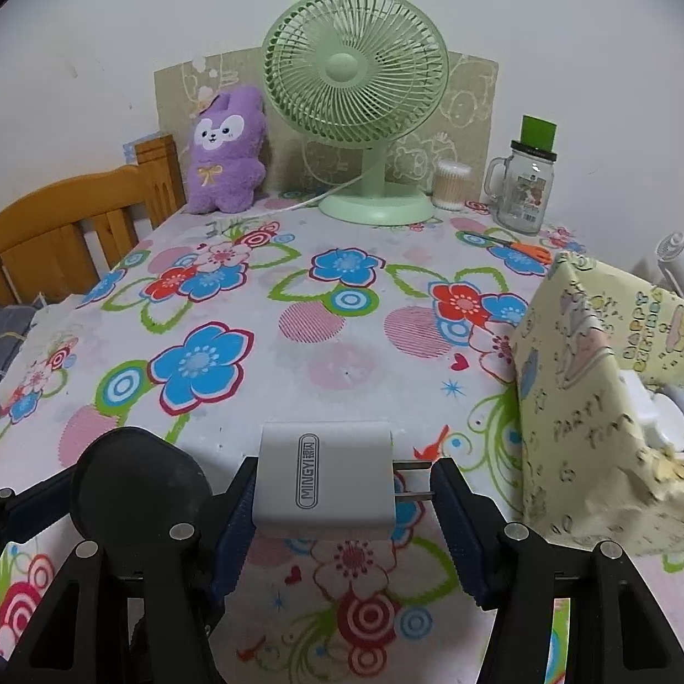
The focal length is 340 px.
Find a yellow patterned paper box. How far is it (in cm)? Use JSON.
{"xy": [595, 482], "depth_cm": 9.6}
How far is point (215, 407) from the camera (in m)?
0.212
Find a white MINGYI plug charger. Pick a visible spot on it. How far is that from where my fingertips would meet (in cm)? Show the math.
Where the fingertips would meet: pixel (351, 471), depth ~ 12.9 cm
White MINGYI plug charger: pixel (325, 479), depth ~ 10.4 cm
Ahead = object depth - fingertip depth = 10.4 - 12.9 = -2.5 cm
Right of the fingertips ~ -0.9 cm
Down from the fingertips ~ -0.4 cm
Total distance = sqrt(ahead**2 + right**2 + down**2) = sqrt((-2.5)**2 + (-0.9)**2 + (-0.4)**2) = 2.7 cm
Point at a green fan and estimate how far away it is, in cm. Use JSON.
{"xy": [365, 103], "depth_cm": 27.6}
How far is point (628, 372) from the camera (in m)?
0.173
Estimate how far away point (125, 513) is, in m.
0.102
